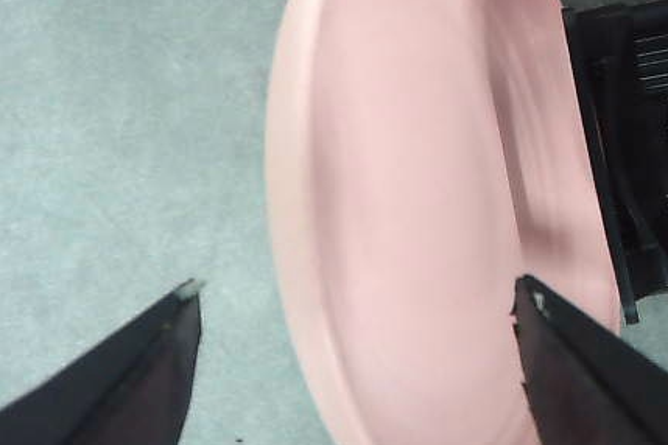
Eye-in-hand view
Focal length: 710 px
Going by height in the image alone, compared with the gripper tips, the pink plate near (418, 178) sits higher.
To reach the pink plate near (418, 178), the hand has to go right.
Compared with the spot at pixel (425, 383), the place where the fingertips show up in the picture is higher.
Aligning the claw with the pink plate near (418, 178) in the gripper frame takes 18 millimeters to the right and 20 millimeters down.
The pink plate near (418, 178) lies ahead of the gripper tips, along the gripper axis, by 97 millimeters.
